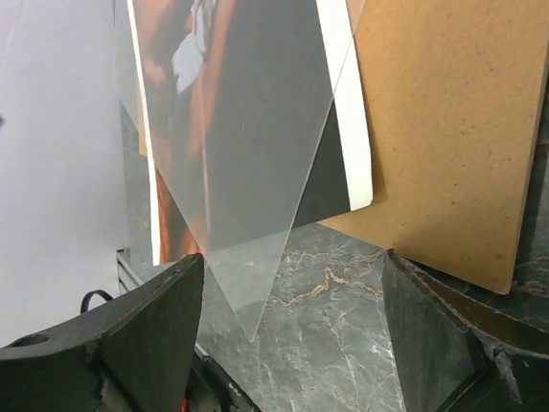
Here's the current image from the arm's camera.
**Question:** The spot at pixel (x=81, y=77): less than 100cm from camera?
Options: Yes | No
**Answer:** Yes

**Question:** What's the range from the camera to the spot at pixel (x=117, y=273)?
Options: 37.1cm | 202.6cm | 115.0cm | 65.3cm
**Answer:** 65.3cm

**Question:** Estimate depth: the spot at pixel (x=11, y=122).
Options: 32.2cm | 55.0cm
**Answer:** 55.0cm

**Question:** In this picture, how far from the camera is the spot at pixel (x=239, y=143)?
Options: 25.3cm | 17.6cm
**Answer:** 25.3cm

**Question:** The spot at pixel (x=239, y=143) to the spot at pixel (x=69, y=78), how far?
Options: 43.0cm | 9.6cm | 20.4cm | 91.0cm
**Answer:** 43.0cm

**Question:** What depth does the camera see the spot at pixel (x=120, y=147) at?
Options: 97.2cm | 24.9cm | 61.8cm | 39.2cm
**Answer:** 61.8cm

